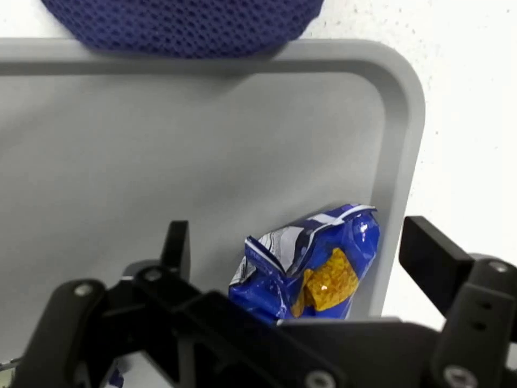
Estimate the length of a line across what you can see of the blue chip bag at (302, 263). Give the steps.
Actual size ~ 9.1 cm
Edge pixels: (238, 267), (373, 259)
Apparent size = sqrt((373 - 238)**2 + (267 - 259)**2) = 135 px
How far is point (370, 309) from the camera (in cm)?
32.8
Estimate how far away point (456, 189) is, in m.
0.310
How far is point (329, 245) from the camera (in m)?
0.238
